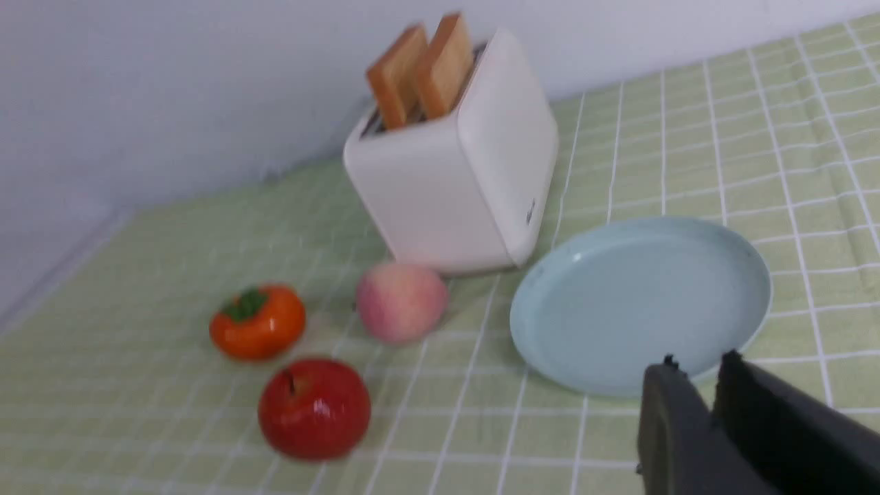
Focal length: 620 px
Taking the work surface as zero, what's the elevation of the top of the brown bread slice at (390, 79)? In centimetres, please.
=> Its top is 20.7 cm up.
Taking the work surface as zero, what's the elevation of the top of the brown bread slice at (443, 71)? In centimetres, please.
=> It reaches 20.1 cm.
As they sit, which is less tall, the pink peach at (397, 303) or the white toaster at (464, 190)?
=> The pink peach is less tall.
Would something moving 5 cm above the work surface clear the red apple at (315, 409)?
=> No.
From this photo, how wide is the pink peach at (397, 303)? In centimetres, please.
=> I'd say 7.7 cm.
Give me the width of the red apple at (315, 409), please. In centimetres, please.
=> It's about 8.0 cm across.
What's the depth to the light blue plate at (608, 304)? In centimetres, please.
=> Maybe 48.6 cm.
